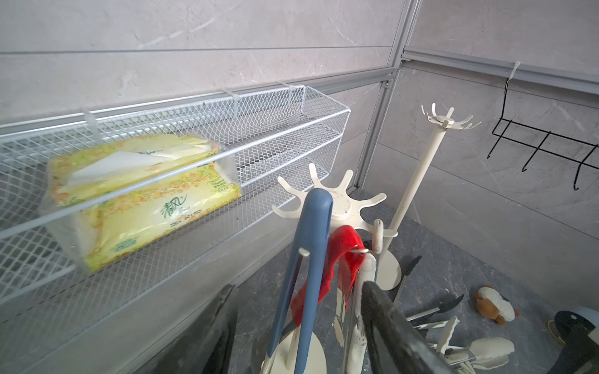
what's the in-plane offset to the rack located at [292, 116] from the tool tip's line
Answer:
left: 13 millimetres and up: 8 millimetres
Going 700 millimetres along the direction the fingers point: short of the rack located at [292, 116] still?
Answer:
no
